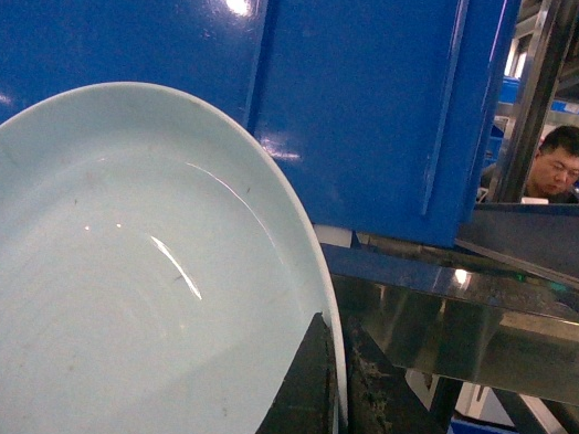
Query: Which is nearer in depth, the spot at pixel [126, 342] or the spot at pixel [383, 86]?
(a) the spot at pixel [383, 86]
(b) the spot at pixel [126, 342]
Result: (b)
Query: how about the spot at pixel [185, 317], is it farther than 6cm from the camera
(a) No
(b) Yes
Result: (b)
Query: How far is the spot at pixel [435, 180] away from the spot at pixel [126, 342]?
(a) 11cm
(b) 17cm
Result: (b)
